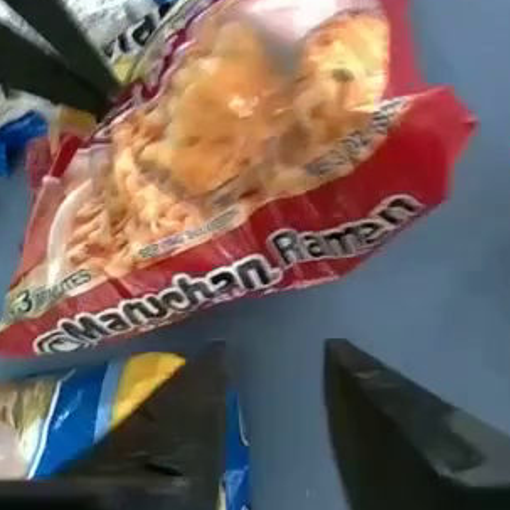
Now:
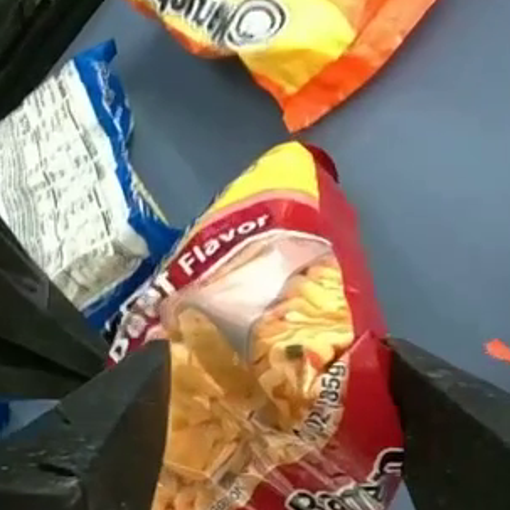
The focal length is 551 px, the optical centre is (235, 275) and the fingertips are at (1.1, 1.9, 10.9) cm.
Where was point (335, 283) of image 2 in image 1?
[384, 35]
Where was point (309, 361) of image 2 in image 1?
[353, 91]
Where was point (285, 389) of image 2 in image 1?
[325, 109]
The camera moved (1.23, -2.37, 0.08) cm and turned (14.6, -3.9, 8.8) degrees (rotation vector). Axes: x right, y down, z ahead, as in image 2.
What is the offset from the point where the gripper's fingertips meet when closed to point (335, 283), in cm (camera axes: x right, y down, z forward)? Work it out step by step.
Same point in image 1: (384, 35)
Lens distortion: small
Without the rotation = (384, 35) rotated by (-14.6, 3.9, -8.8) degrees = (386, 164)
Parallax in y = 164 - 283 = -119 px
Pixels from centre = 164 - 275 = -111 px
Depth = (focal length * move down - pixels from centre * move ahead) / parallax = (551 * (-2.37) - (-111) * 0.08) / (-119) = (-1305.87 - (-8.88)) / (-119) = -1296.99 / (-119) = 10.9 cm
Right of the camera = (x - centre x) * depth / focal length = (335 - 235) * 10.9 / 551 = 2.0 cm
Down from the camera = (y - centre y) * depth / focal length = (283 - 275) * 10.9 / 551 = 0.2 cm
From the fingertips = (right, down, depth) - fingertips = (2.0, 0.2, 10.9) - (1.1, 1.9, 10.9) = (0.9, -1.7, 0.0) cm
Between the fingers? maybe
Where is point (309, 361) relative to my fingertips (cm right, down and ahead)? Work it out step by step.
Same point in image 1: (353, 91)
Lens distortion: small
Without the rotation = (353, 91) rotated by (-14.6, 3.9, -8.8) degrees = (367, 218)
Parallax in y = 218 - 361 = -143 px
Pixels from centre = 218 - 275 = -57 px
Depth = (focal length * move down - pixels from centre * move ahead) / parallax = (551 * (-2.37) - (-57) * 0.08) / (-143) = (-1305.87 - (-4.56)) / (-143) = -1301.31 / (-143) = 9.1 cm
Right of the camera = (x - centre x) * depth / focal length = (309 - 235) * 9.1 / 551 = 1.2 cm
Down from the camera = (y - centre y) * depth / focal length = (361 - 275) * 9.1 / 551 = 1.4 cm
From the fingertips = (right, down, depth) - fingertips = (1.2, 1.4, 9.1) - (1.1, 1.9, 10.9) = (0.1, -0.5, -1.8) cm
Between the fingers? yes
